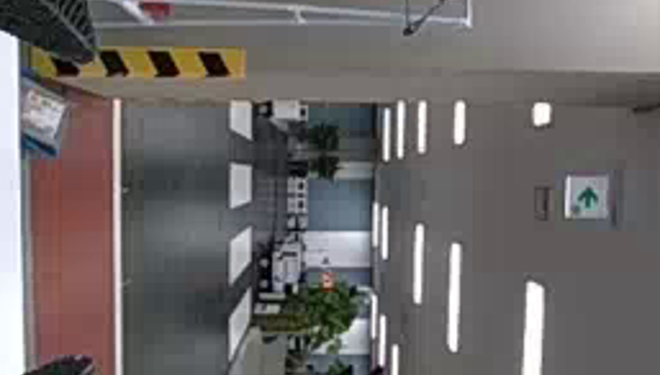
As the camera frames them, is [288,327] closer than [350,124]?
Yes

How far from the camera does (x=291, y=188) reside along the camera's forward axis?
14.261 metres

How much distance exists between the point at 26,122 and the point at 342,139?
1246.5cm

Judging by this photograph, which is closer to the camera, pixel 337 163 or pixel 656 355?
pixel 656 355

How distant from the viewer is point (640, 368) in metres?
2.769

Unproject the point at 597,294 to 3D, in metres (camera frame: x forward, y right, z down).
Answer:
(3.237, 1.555, 0.623)

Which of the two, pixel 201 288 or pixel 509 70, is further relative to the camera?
pixel 201 288

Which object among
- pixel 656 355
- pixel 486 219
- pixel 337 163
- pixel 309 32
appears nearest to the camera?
pixel 309 32

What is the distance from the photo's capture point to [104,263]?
2.887 m

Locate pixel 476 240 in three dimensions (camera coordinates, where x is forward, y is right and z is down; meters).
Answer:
(5.810, 1.521, 0.552)

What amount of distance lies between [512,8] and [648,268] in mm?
1537

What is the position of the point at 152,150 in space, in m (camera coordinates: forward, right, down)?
(3.705, -1.186, -0.248)

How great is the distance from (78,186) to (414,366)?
24.508ft

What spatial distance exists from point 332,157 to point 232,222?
7.539 metres

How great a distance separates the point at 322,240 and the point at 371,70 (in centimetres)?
1225.6

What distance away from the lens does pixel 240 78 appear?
2.153 meters

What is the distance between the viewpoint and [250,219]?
337.72 inches

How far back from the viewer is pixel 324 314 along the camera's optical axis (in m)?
9.570

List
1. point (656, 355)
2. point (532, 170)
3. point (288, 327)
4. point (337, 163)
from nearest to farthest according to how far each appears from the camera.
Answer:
point (656, 355) → point (532, 170) → point (288, 327) → point (337, 163)

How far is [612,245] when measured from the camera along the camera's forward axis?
10.102ft

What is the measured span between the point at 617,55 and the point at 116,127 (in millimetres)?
2410

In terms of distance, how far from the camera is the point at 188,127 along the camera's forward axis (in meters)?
4.656

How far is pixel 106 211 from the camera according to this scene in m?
2.910
